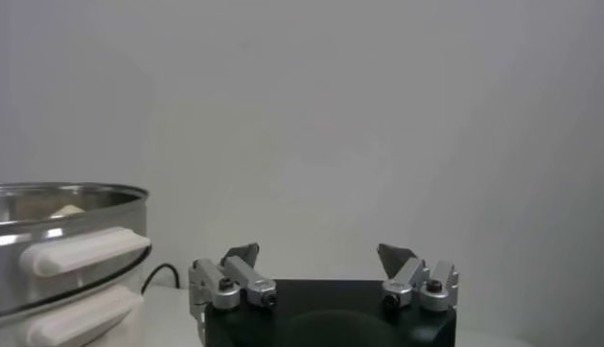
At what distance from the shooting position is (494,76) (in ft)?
1.53

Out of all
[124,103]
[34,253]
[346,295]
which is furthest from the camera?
[124,103]

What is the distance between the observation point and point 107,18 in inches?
25.13

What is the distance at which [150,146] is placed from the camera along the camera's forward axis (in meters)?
0.62

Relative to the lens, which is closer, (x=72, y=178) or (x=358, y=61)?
(x=358, y=61)

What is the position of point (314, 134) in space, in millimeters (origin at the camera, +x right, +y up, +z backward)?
(22, 66, -539)

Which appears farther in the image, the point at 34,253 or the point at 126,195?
the point at 126,195

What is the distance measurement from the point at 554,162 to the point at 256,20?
20.92 inches

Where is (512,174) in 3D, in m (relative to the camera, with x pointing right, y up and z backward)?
(0.317, -0.002, -0.467)

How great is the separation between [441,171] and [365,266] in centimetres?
20.0

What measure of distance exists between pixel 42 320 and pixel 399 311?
0.28m

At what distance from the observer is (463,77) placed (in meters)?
0.48

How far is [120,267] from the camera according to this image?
32.8 centimetres

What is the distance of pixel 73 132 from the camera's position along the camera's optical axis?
0.67 metres

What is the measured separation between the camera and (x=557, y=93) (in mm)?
447

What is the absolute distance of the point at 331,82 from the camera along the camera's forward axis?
528 millimetres

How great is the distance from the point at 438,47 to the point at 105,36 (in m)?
0.64
